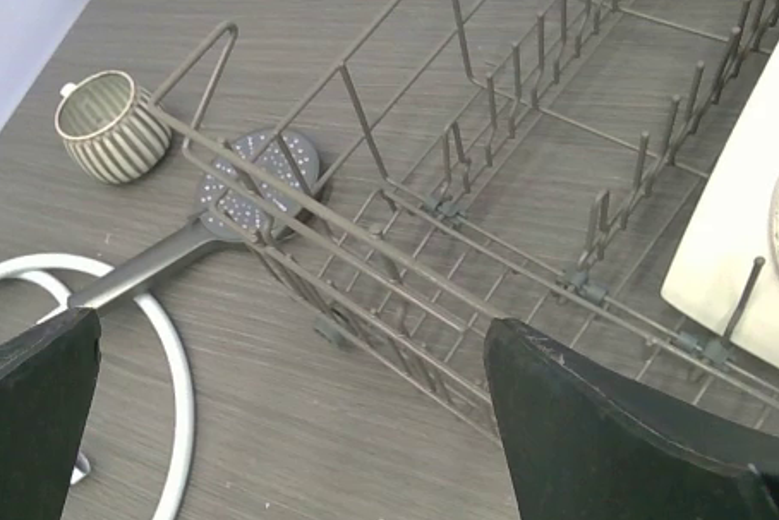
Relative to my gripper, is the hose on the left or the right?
Left
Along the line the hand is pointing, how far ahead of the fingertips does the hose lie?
Roughly 6 in
